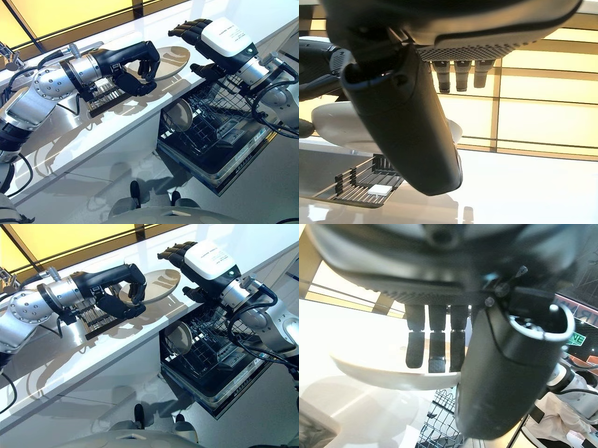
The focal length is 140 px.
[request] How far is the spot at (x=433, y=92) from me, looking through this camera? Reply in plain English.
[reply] Looks like 7.1 cm.
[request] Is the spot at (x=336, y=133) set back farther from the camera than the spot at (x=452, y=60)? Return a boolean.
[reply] true
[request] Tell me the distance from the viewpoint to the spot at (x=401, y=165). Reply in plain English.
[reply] Around 7.4 cm.
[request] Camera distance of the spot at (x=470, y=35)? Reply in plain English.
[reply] Estimated at 5.6 cm.
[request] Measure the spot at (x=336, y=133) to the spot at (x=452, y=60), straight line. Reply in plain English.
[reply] Close to 25.7 cm.
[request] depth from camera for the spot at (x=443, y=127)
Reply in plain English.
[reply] I'd estimate 7.8 cm.
